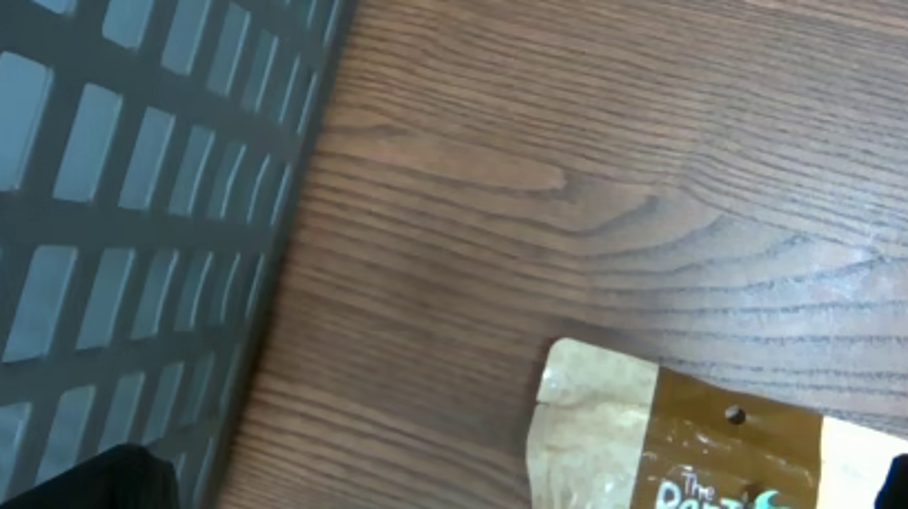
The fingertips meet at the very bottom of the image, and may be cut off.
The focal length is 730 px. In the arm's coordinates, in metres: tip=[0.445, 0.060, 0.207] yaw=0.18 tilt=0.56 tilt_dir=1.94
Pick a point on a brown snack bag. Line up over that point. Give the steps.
Brown snack bag: pixel (659, 447)
Spot straight below the gripper: (570, 366)
Gap right in the picture ≈ 0.034 m
Gap up in the picture ≈ -0.030 m
Picture right, in the arm's axes = (cos(yaw), sin(yaw)) = (cos(0.18), sin(0.18)) = (0.984, 0.179)
Picture up, in the arm's axes = (-sin(yaw), cos(yaw)) = (-0.179, 0.984)
Move = gap right × picture right + gap up × picture up = 0.034 × (0.984, 0.179) + (-0.030) × (-0.179, 0.984) = (0.039, -0.023) m
Target = tip + move = (0.445, 0.060) + (0.039, -0.023) = (0.484, 0.037) m
Distance to move = √(0.039² + (-0.023)²) = 0.045 m
Lined up to begin with (within 0.02 m)? 0.045 ≥ 0.02, so no
